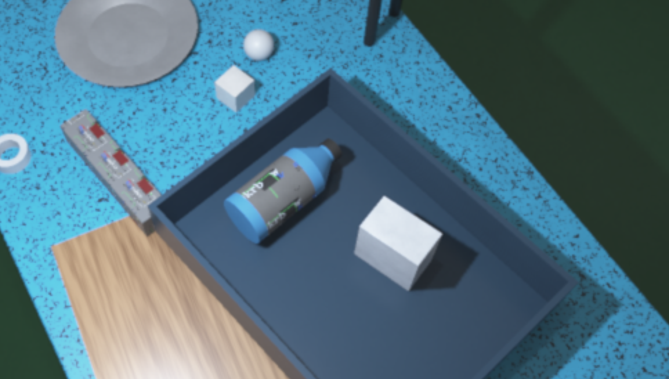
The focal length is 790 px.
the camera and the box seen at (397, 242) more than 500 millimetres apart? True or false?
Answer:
True.
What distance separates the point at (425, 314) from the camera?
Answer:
948 millimetres.
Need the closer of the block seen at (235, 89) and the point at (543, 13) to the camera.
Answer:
The block seen at (235, 89).
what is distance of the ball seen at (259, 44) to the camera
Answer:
1081 millimetres.
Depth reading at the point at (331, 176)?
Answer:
1030 millimetres.
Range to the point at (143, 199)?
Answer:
954 millimetres.
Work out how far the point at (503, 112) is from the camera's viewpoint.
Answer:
2040 millimetres.
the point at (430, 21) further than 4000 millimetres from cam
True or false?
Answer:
False.
